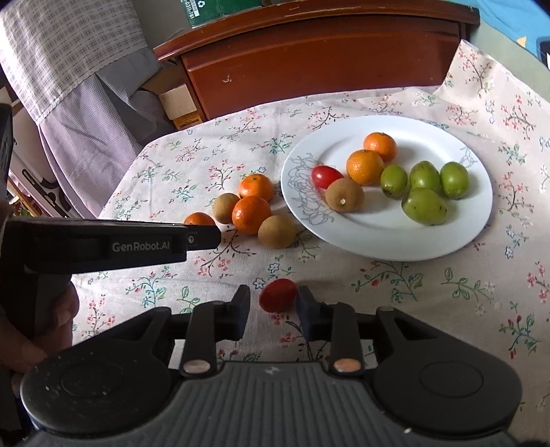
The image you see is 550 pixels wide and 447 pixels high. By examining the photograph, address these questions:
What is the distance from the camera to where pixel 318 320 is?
9.6cm

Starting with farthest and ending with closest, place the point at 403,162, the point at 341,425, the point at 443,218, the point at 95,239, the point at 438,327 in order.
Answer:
1. the point at 403,162
2. the point at 443,218
3. the point at 438,327
4. the point at 95,239
5. the point at 341,425

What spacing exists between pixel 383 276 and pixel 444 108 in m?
0.280

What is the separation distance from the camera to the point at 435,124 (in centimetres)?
24.6

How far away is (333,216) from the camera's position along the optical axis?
0.652 feet

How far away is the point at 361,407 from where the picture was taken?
42 mm

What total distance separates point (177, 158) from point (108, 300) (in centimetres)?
23.6

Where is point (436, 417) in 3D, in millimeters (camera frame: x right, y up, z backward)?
(34, -38, -34)

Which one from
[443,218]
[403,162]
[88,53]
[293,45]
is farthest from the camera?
[88,53]

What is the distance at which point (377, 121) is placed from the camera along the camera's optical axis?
10.56 inches

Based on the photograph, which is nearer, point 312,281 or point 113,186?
point 312,281

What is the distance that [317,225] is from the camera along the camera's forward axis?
7.55 inches

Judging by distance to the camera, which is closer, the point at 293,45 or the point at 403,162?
the point at 403,162

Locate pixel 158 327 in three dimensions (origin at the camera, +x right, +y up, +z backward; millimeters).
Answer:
(-36, -31, -72)

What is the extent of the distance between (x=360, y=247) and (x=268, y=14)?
0.309 meters

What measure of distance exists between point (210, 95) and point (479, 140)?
394 mm

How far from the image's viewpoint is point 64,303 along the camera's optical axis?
0.095m

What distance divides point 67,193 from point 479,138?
90.1 centimetres

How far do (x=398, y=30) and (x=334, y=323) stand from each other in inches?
14.95

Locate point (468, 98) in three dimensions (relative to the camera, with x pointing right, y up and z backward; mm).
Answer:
(285, 193, -251)

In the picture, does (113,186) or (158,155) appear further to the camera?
(113,186)

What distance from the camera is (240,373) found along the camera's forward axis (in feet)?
0.179

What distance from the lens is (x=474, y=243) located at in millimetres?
153
